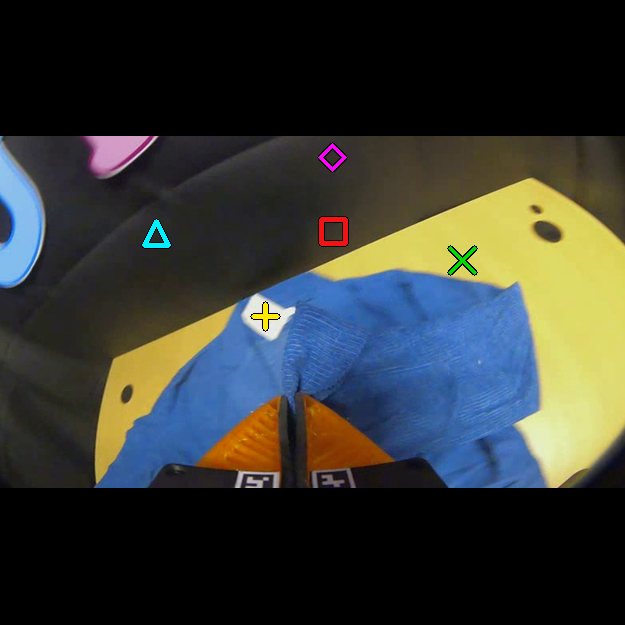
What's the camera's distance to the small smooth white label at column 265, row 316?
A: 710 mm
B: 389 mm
B

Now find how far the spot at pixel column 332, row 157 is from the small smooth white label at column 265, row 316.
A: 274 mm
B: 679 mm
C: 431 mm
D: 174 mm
A

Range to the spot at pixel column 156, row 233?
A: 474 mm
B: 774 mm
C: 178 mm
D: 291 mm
D

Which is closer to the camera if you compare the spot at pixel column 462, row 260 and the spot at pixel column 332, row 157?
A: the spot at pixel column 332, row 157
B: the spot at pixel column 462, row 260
A

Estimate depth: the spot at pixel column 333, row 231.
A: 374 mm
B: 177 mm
A

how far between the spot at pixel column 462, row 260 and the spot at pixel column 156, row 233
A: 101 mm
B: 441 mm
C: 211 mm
B

